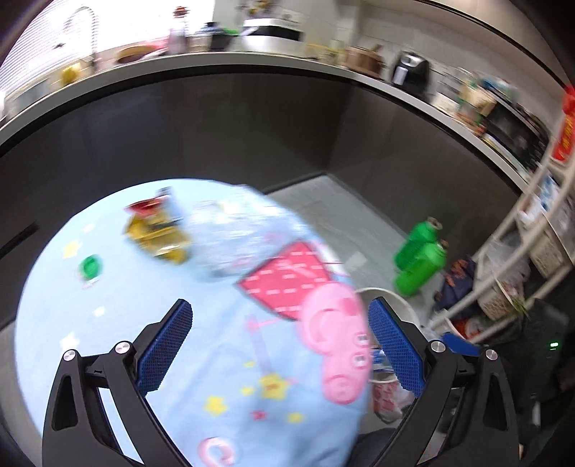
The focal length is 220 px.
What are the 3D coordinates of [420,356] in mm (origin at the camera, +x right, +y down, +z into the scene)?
(51, 43, 62)

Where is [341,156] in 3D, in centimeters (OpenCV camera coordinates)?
(40.8, -57.9, 139.0)

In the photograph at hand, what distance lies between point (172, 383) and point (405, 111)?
1.365m

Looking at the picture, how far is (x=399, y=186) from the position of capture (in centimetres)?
115.1

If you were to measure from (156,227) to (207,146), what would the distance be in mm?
662

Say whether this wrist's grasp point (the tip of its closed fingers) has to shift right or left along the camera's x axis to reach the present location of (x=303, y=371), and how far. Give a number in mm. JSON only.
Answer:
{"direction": "right", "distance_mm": 23}

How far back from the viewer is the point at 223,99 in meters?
0.697

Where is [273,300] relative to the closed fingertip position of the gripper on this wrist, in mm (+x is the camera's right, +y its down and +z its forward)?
(-10, 38, 137)

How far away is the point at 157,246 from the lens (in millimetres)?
273

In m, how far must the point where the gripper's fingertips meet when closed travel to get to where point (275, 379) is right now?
0.135

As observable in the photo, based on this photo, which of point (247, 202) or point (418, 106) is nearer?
point (247, 202)

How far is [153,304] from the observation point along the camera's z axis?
0.233 metres

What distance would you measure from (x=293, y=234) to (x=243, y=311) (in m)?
0.147

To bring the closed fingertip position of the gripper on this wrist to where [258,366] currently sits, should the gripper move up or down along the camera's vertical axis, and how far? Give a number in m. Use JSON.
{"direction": "down", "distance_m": 0.100}

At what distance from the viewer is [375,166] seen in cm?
122.1

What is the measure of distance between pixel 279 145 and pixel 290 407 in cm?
111.6

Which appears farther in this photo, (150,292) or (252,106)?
(252,106)

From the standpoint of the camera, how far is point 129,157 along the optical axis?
602 mm

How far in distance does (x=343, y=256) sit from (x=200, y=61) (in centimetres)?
106.7

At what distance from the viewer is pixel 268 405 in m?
0.183

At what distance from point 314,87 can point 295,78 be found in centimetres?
14.7

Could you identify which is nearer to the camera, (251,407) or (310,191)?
(251,407)

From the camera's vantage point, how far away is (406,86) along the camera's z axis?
940 millimetres

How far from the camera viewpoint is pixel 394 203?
1.229 meters

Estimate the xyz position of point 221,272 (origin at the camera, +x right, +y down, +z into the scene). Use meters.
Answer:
(-0.079, 0.040, 0.281)

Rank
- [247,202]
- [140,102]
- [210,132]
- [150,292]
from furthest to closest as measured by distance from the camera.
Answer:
[210,132] → [140,102] → [247,202] → [150,292]

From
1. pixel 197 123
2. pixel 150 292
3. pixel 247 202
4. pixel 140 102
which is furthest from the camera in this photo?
pixel 197 123
